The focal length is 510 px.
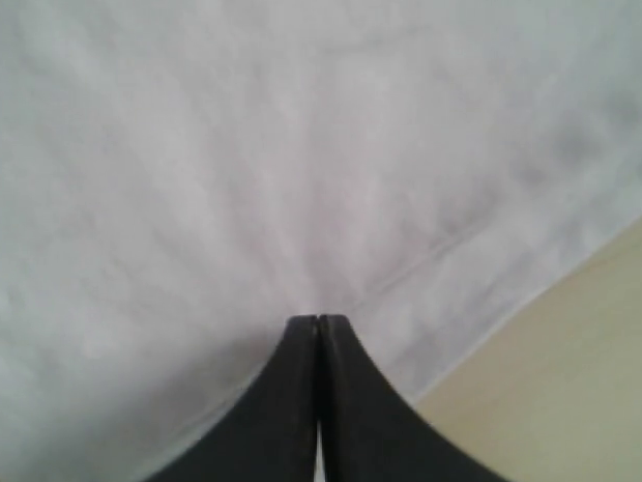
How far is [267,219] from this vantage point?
0.422 ft

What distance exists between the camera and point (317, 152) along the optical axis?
0.401 ft

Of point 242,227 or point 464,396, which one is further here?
point 464,396

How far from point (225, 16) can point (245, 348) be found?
8.6 cm

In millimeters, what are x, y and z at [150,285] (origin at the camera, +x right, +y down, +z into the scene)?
(-45, 12, 135)

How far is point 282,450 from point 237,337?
0.077 meters

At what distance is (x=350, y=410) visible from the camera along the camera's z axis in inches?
3.09

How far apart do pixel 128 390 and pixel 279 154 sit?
0.260ft

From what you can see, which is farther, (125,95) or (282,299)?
(282,299)

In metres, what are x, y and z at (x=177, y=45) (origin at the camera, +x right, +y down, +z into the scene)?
(-0.031, -0.043, 0.110)

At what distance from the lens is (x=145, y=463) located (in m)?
0.152

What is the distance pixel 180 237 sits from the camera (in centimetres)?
13.0

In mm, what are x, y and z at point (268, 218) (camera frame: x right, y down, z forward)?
(-13, -6, 128)

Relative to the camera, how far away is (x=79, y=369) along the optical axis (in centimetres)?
14.0

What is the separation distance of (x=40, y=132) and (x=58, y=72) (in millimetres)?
15

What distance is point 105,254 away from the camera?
0.430 ft

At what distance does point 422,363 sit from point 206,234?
72mm

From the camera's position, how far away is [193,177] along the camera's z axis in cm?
12.3

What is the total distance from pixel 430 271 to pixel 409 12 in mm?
65

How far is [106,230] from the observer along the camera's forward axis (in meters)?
0.128

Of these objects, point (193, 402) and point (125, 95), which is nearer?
point (125, 95)
